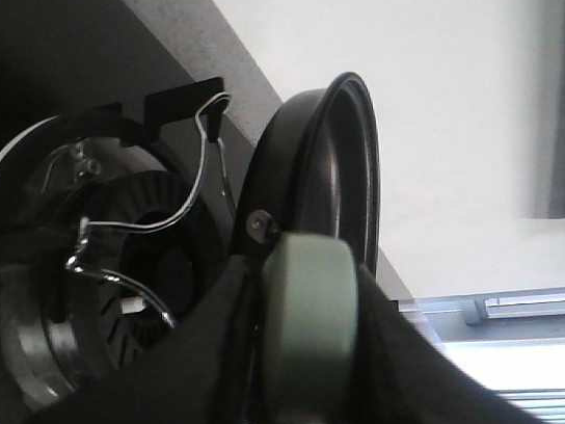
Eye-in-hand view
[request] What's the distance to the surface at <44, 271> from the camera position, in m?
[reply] 0.21
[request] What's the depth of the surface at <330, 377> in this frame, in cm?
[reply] 9
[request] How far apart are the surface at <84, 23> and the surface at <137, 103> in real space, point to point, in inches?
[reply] 2
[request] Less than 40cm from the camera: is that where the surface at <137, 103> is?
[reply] Yes.
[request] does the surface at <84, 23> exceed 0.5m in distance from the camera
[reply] No.
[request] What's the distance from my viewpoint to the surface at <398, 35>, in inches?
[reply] 18
